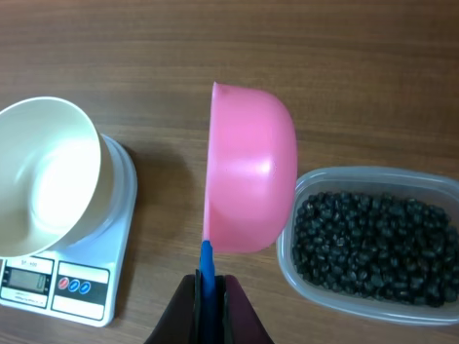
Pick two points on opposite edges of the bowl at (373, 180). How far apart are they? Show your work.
Actual size: about 12.3 cm
Edges: (378, 318), (404, 169)
Size in pixels = sqrt((404 - 378)^2 + (318 - 169)^2) = 151 px
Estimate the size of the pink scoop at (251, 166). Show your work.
Actual size: about 5.9 cm
Edges: (246, 252), (257, 90)
Size in pixels = sqrt((257 - 246)^2 + (252 - 90)^2) = 162 px
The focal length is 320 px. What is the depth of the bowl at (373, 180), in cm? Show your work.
Distance = focal length * actual size / size in pixels = 320 * 12.3 / 151 = 26.1 cm
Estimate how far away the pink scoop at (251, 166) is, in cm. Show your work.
Distance = focal length * actual size / size in pixels = 320 * 5.9 / 162 = 11.7 cm
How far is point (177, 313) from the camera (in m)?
0.068
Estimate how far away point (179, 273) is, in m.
0.353
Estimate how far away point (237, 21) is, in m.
0.435
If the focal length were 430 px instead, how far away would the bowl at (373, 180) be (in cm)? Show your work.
Distance = focal length * actual size / size in pixels = 430 * 12.3 / 151 = 35.0 cm
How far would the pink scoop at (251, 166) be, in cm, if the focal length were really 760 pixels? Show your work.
Distance = focal length * actual size / size in pixels = 760 * 5.9 / 162 = 27.7 cm
